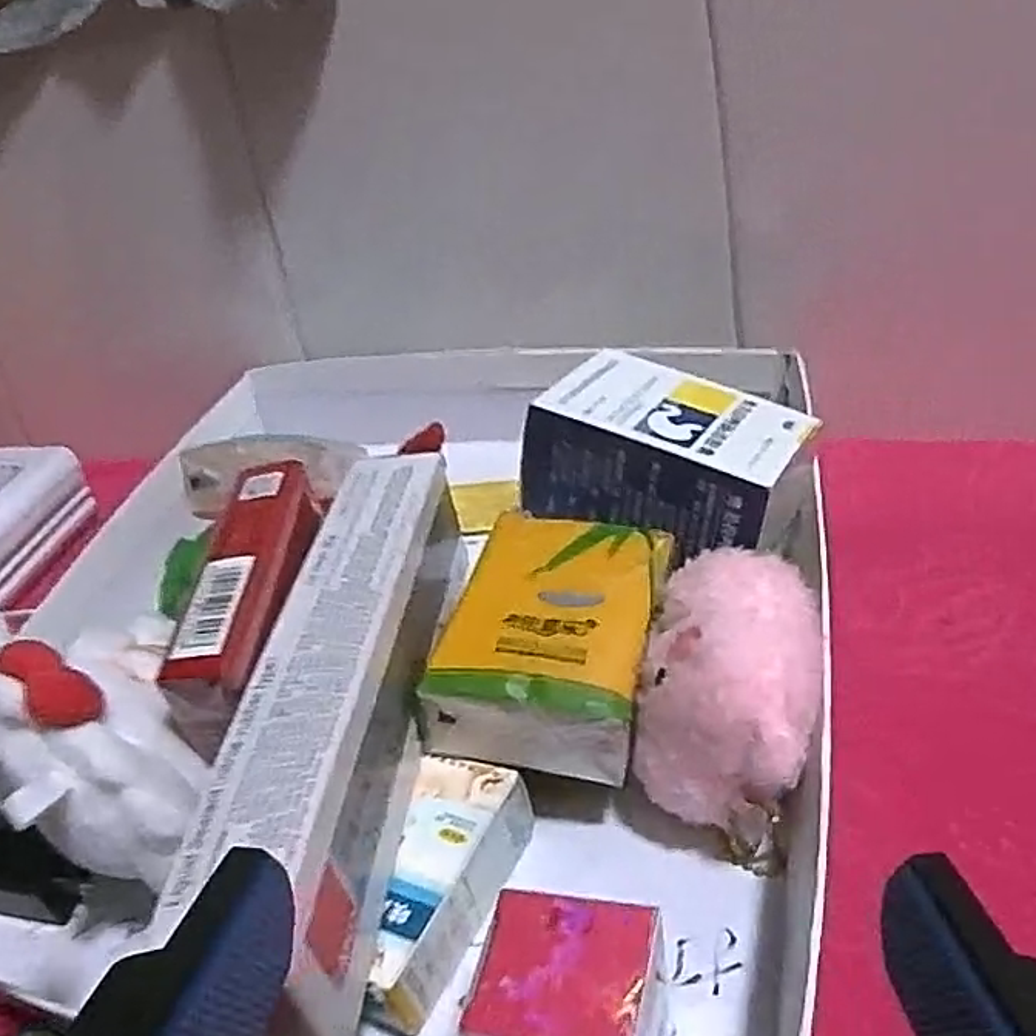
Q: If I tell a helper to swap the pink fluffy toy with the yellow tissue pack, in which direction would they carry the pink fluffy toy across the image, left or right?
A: Left.
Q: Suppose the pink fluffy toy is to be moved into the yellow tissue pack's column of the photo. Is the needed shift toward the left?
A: Yes.
